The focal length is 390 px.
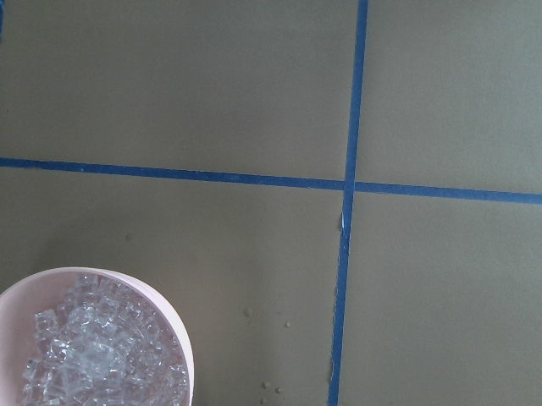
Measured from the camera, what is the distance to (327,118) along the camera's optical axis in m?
0.413

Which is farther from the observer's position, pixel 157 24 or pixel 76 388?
pixel 157 24

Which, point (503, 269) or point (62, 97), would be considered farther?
point (62, 97)

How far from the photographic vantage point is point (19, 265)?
1.427 ft

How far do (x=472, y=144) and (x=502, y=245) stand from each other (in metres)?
0.109

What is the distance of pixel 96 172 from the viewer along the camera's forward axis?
430mm

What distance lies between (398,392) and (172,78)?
0.410 metres

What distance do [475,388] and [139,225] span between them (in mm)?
391

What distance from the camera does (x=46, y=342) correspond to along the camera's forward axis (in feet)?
1.272

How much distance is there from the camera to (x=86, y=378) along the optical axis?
15.00 inches

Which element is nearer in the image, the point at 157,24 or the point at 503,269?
the point at 503,269

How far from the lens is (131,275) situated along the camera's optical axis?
42.6 centimetres

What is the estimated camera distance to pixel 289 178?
1.363 ft

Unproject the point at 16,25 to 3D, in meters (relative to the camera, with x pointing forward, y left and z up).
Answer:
(0.438, 0.288, 0.199)

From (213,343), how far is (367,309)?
167mm

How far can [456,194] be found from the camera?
404 mm

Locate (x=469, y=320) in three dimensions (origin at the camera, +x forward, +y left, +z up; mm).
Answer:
(401, -203, -123)

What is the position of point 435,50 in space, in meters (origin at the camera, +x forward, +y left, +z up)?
(0.406, -0.170, 0.158)

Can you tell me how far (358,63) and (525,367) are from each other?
357 millimetres

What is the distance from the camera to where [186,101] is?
1.390 ft

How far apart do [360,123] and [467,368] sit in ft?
0.907
